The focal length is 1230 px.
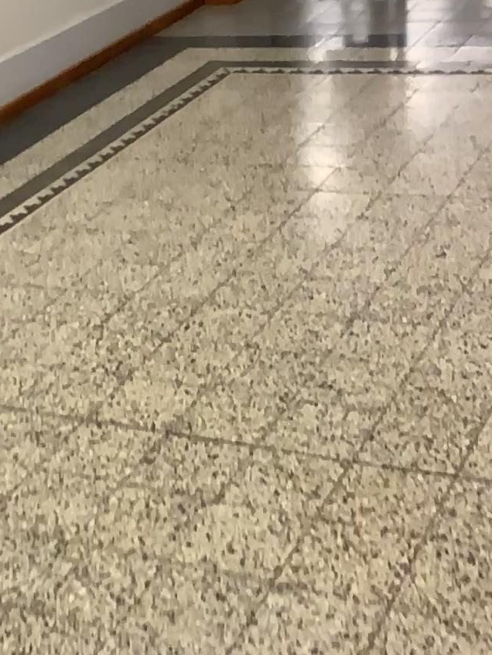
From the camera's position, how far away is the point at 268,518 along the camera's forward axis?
2250 millimetres

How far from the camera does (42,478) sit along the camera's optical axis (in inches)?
96.0

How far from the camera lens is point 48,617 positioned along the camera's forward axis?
2.04 metres

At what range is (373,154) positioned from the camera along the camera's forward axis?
4084 millimetres

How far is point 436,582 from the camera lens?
2046 millimetres

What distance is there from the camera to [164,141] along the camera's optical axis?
14.4 feet

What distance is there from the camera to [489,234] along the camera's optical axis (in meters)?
3.39

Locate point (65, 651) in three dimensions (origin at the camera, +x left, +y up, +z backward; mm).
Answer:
(291, -525, -1951)

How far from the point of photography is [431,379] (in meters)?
2.68

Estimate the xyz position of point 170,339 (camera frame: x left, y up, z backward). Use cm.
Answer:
(18, -3, -297)

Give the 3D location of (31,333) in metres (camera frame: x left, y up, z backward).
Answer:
(0.54, -0.01, -3.07)

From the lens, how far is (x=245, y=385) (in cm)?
272
